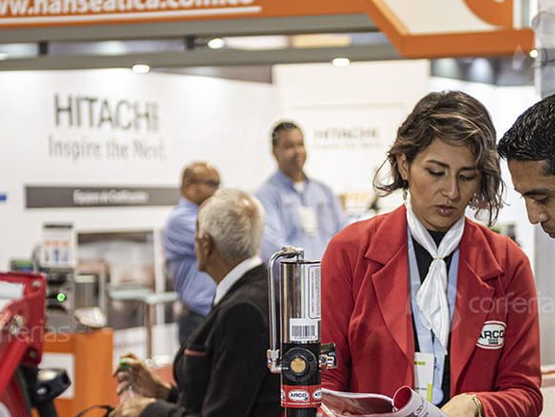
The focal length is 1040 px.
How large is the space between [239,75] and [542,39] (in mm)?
6309

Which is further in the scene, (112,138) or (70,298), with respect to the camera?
(112,138)

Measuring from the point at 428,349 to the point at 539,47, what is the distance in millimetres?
1968

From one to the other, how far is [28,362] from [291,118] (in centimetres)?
856

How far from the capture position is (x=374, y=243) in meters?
2.36

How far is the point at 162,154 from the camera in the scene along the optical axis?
30.3ft

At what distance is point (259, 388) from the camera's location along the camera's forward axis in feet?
9.39

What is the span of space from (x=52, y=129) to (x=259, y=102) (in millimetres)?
2607

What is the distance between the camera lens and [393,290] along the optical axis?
2.30m

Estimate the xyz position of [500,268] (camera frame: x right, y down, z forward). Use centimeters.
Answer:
(50, 13, 234)

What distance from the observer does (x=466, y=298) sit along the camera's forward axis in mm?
2297

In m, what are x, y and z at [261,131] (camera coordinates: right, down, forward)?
(-0.16, -0.74, 10.13)

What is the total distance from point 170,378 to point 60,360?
4.71 ft

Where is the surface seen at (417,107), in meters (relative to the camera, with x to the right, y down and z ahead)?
(0.32, -0.23, 2.37)

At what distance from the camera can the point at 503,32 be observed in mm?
5192

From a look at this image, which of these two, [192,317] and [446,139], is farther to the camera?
[192,317]

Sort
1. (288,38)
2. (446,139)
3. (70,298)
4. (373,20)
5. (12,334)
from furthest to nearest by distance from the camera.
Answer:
1. (288,38)
2. (70,298)
3. (373,20)
4. (446,139)
5. (12,334)

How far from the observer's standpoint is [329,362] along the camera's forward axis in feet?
6.49

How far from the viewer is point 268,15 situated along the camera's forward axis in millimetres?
5338

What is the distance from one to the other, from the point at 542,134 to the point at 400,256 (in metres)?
0.45

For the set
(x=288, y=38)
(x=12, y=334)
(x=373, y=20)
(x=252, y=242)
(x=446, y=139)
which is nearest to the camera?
(x=12, y=334)

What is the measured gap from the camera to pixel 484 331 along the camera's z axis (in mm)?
2292

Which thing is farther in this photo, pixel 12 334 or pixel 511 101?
pixel 511 101
